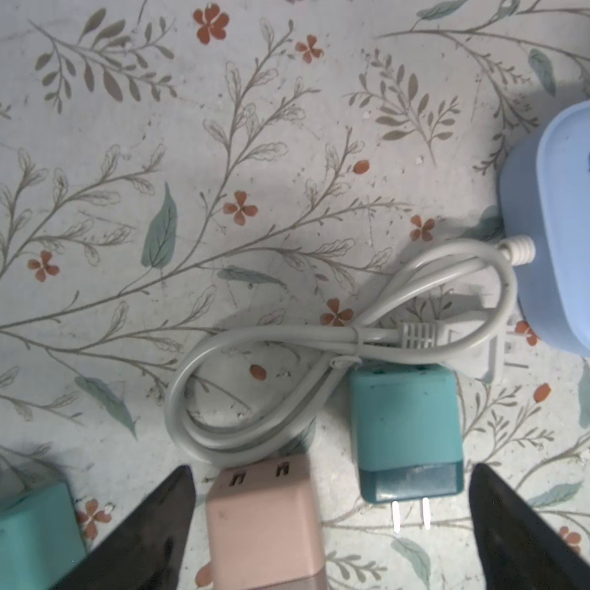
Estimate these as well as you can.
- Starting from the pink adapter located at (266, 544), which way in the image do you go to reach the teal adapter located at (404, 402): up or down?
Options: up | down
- up
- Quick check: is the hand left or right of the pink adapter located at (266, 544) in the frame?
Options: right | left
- right
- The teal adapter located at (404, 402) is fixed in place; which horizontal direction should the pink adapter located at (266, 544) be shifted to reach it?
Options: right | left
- right
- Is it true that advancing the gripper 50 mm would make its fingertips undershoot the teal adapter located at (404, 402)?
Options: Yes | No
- No
